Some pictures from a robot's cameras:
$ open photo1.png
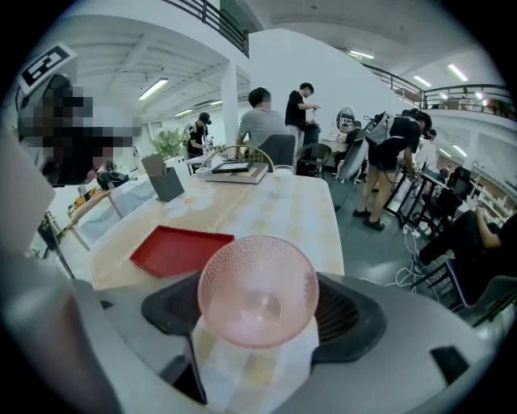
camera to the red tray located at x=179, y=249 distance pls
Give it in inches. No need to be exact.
About 8 in
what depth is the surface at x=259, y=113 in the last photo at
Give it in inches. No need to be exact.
About 34 in
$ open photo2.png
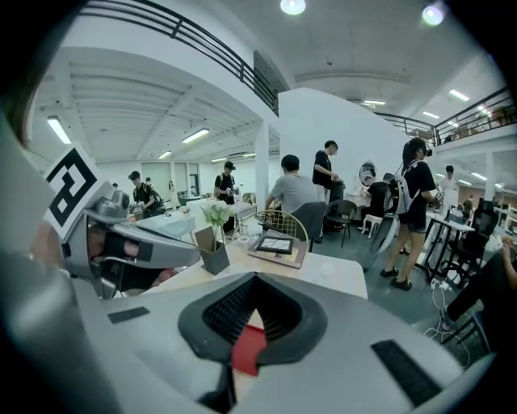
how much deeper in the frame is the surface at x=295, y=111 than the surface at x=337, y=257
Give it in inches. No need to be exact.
About 47 in
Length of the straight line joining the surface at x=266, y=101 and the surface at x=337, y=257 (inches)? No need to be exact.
About 146 in
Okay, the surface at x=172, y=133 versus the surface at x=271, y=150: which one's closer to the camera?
The surface at x=172, y=133
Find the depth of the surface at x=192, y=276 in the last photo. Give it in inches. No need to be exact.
About 15 in
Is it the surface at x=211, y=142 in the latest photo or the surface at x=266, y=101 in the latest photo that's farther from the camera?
The surface at x=211, y=142 in the latest photo
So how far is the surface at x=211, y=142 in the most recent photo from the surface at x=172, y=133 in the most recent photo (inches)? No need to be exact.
About 47 in
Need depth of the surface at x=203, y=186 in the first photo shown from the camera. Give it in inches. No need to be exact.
About 17 in
